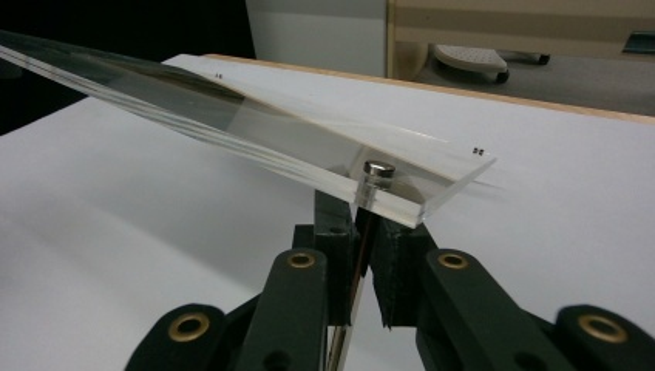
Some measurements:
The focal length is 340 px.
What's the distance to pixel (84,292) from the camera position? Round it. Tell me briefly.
Looks like 9 in.

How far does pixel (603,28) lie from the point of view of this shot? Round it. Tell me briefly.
The depth is 41 in.

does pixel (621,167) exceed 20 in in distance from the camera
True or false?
False.

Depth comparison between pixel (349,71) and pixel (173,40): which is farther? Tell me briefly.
Farther: pixel (349,71)

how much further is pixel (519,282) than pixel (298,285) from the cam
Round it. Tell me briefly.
Estimated 6 in.

